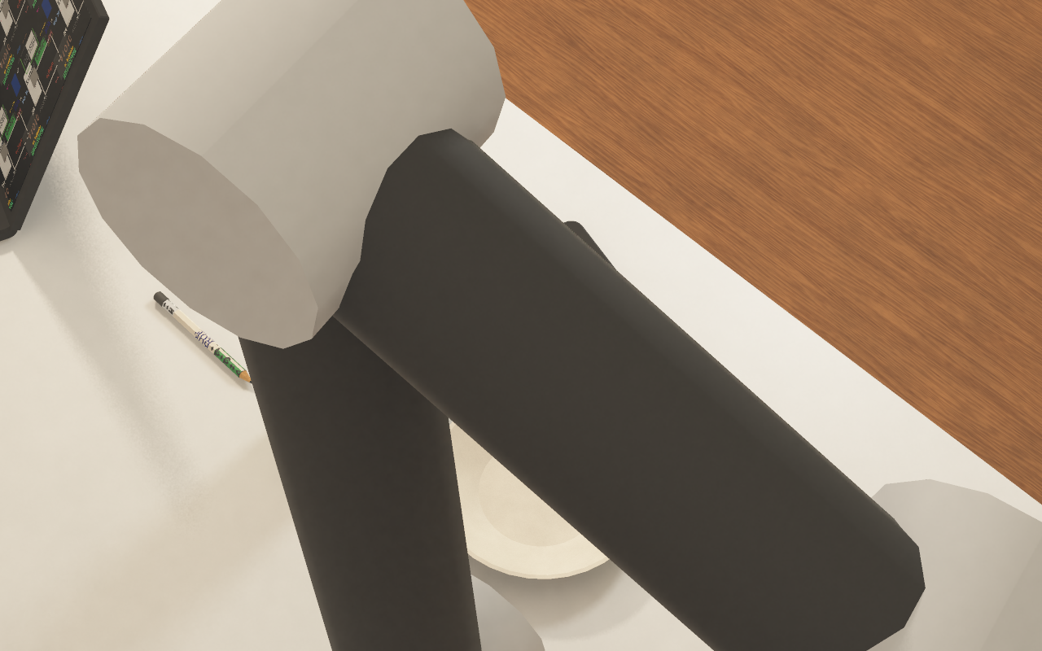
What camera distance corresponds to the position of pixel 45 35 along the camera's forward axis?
1.274 metres

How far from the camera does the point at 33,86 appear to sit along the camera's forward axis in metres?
1.292

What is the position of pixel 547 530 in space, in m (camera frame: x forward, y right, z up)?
(1.205, 0.019, -0.143)

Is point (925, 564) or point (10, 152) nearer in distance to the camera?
point (925, 564)

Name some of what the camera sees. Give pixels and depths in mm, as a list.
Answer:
- pencil (202, 336): 1286 mm

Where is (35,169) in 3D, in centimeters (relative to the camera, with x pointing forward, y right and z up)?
(129.4, -36.5, 11.7)

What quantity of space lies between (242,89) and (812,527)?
0.247m

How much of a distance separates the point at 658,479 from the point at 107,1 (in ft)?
3.393

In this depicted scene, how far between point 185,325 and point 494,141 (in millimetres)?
299

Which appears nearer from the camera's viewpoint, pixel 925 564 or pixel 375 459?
pixel 925 564

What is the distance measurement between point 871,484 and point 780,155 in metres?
1.035

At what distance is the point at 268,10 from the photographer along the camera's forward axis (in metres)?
0.587

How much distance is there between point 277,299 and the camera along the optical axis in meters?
0.594

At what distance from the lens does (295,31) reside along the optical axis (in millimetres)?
581

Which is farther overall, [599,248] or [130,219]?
[599,248]

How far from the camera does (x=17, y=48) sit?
51.75 inches

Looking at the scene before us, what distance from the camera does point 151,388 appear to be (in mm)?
1268

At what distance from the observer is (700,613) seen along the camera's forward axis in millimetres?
617
